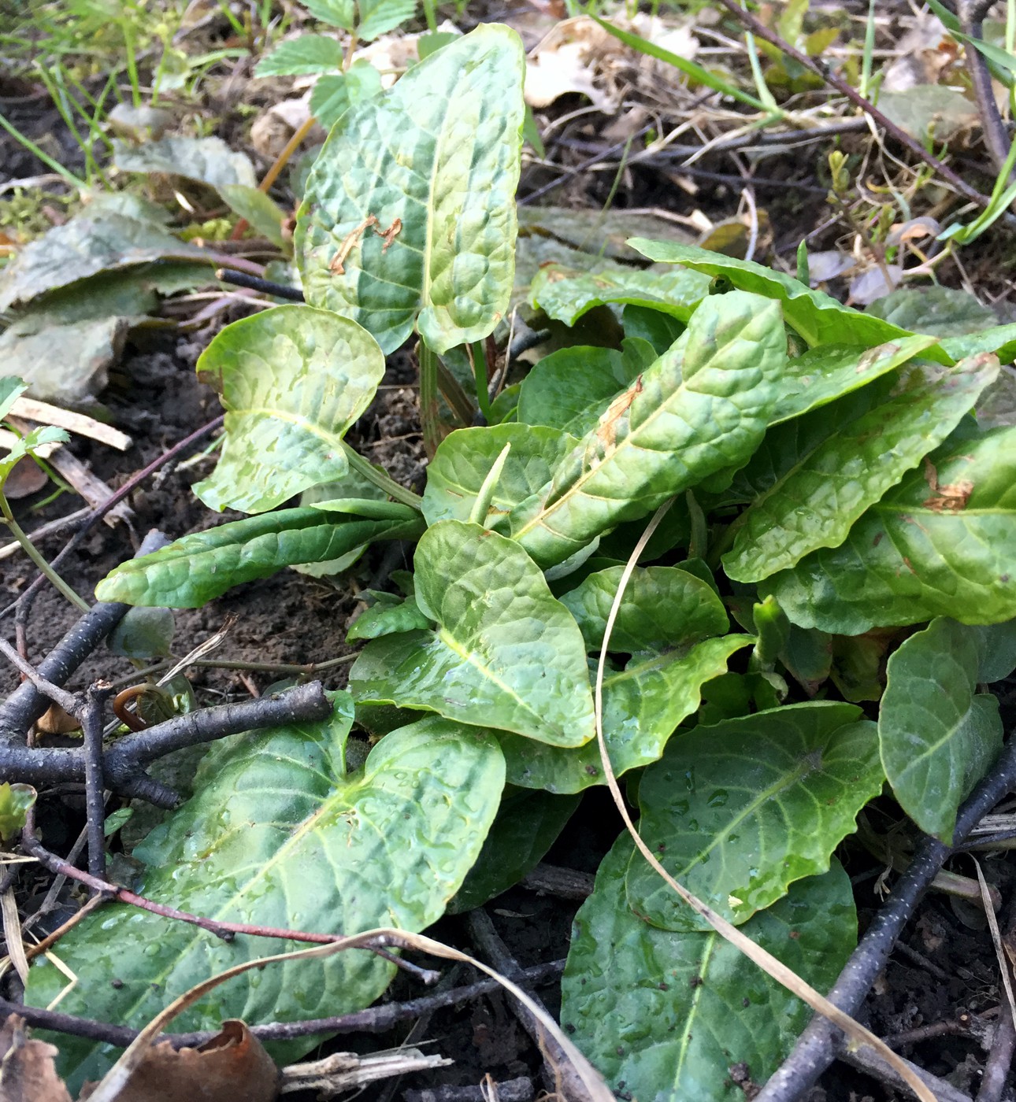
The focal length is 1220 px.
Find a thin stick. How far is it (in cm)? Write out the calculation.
Location: (187, 916)
Edge pixels: (21, 846), (435, 975)
Apparent span = √((435 - 21)² + (975 - 846)²) = 434 px
Actual span ≈ 12.4 cm
Distance from the camera = focal length · actual span / apparent span = 1220 · 12.4 / 434 = 34.9 cm
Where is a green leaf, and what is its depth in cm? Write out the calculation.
Location: (285, 875)
Edge pixels: (33, 1004), (496, 746)
Apparent span = √((496 - 33)² + (1004 - 746)²) = 530 px
Actual span ≈ 15.1 cm
Distance from the camera = focal length · actual span / apparent span = 1220 · 15.1 / 530 = 34.8 cm
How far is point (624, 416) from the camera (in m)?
0.363
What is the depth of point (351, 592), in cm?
46.0
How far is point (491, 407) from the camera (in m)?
0.458
